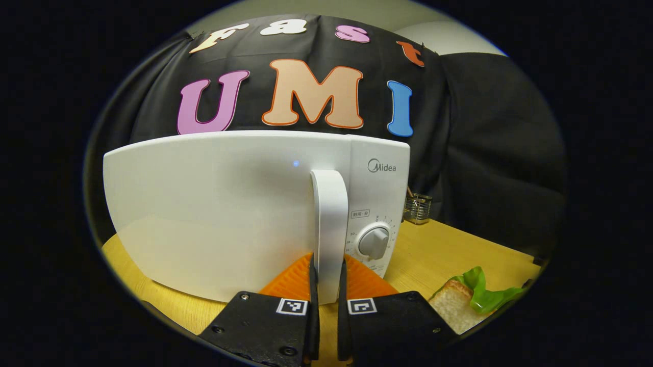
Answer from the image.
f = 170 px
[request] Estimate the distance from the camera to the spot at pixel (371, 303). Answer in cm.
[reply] around 6.3 cm
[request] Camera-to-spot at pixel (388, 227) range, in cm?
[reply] around 15.9 cm
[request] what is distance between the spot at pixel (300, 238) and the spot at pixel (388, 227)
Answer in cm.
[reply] around 9.2 cm
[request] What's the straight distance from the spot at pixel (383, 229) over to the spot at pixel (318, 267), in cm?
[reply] around 7.9 cm
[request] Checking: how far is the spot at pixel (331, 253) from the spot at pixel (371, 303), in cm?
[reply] around 5.5 cm
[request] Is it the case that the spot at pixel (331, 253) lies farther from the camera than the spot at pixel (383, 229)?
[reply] no
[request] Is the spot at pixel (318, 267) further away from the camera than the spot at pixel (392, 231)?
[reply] no
